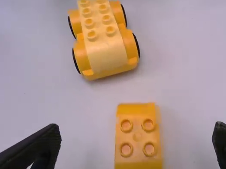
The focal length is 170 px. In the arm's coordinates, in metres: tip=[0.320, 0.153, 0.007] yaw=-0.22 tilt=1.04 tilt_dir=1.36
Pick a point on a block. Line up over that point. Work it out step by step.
Block: at (138, 137)
Spot straight below the gripper: (136, 140)
Error right in the image: about 0.001 m
Error up in the image: about 0.002 m
Image right, in the arm's axes = (cos(yaw), sin(yaw)) = (cos(-0.22), sin(-0.22)) = (0.976, -0.218)
Image up, in the arm's axes = (-sin(yaw), cos(yaw)) = (0.218, 0.976)
Move = error right * image right + error up * image up = 0.001 * (0.976, -0.218) + 0.002 * (0.218, 0.976) = (0.001, 0.002) m
Target = tip + move = (0.320, 0.153) + (0.001, 0.002) = (0.321, 0.155) m
Distance to move = sqrt(0.001^2 + 0.002^2) = 0.002 m
Lined up already (within 0.02 m)? 0.002 < 0.02, so yes
